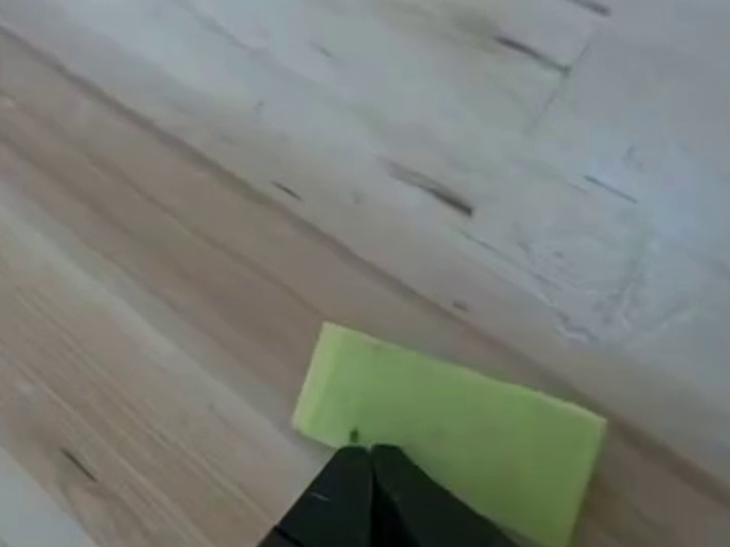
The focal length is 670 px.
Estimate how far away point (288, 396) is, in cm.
12.2
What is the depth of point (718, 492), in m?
0.10
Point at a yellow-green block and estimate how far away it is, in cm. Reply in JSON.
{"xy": [504, 441], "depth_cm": 10.3}
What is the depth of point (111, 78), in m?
0.14
